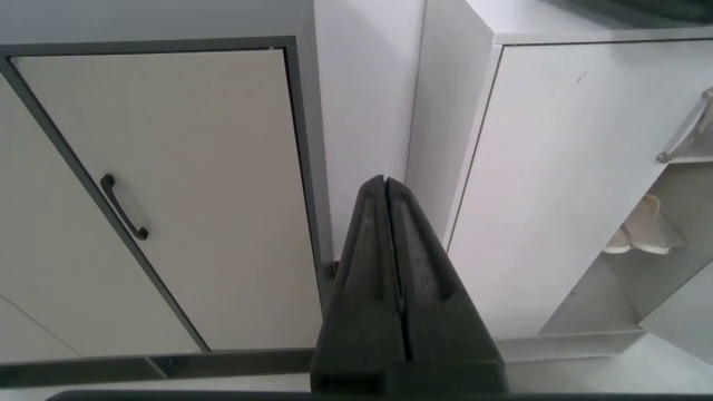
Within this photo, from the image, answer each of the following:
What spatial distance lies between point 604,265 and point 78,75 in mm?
1070

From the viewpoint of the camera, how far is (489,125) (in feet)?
1.27

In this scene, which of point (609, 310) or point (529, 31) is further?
point (609, 310)

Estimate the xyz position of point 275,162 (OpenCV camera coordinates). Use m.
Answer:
(-0.090, -0.050, 0.413)

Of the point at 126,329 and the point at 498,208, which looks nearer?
the point at 498,208

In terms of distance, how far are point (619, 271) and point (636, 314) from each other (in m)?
0.10

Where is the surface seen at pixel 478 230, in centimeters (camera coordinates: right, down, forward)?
(17.3, 3.4, 51.2)

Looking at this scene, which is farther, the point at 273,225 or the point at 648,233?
the point at 648,233

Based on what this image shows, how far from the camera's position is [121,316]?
25.13 inches

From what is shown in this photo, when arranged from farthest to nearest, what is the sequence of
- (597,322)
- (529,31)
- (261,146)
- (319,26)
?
(597,322) → (319,26) → (261,146) → (529,31)

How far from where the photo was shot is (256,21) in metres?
0.34

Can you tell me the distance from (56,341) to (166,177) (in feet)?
1.73

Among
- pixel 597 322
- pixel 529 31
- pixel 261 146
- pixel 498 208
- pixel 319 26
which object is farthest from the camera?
pixel 597 322

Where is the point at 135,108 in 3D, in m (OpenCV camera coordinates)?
(-0.217, -0.096, 0.358)

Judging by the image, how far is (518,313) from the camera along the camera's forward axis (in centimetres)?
70.1

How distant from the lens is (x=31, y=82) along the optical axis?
1.106 ft

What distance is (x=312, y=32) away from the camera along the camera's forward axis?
498mm

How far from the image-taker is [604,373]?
0.88m

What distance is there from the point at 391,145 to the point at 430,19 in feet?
0.89

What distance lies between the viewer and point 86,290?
574 millimetres

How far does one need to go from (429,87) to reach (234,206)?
338 millimetres

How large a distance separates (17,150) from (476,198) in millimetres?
525

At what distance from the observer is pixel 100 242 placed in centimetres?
49.7
